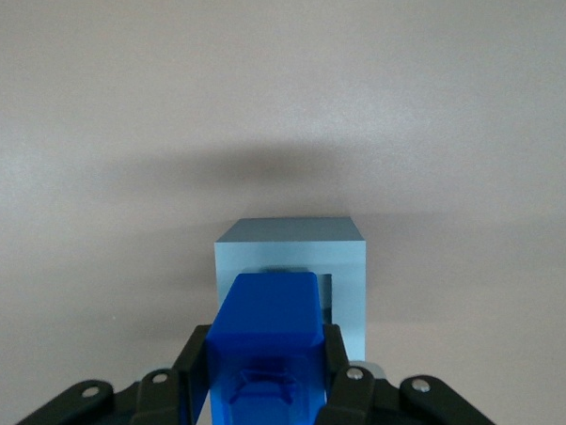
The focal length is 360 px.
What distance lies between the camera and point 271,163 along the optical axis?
28.9 cm

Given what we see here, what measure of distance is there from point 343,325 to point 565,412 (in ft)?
0.792

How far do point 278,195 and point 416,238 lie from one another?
0.117 m

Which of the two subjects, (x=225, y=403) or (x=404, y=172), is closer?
(x=225, y=403)

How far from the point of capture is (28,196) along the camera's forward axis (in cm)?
30.6

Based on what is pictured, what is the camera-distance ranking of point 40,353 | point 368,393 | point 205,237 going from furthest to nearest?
1. point 40,353
2. point 205,237
3. point 368,393

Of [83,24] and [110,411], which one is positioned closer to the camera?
[110,411]

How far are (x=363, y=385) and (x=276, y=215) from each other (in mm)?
202

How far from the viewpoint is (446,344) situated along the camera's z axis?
30.0 cm

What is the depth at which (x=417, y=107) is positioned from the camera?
27.5 cm

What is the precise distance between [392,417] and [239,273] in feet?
0.459

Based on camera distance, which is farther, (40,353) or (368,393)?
(40,353)

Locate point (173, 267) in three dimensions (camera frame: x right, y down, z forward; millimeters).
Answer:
(-92, 46, 307)

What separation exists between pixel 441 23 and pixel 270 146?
15.8cm

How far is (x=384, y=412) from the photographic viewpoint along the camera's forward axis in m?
0.096

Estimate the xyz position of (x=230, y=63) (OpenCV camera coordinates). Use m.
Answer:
(-0.040, -0.116, 0.280)

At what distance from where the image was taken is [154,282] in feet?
1.017

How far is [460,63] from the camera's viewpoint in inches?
10.56

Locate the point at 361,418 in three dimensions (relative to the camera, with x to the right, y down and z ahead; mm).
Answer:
(17, 46, 80)

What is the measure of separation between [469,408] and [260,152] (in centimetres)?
23.1

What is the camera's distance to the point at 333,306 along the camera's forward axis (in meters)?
0.219

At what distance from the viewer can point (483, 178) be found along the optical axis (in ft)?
0.915

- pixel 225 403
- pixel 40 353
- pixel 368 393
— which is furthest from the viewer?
pixel 40 353
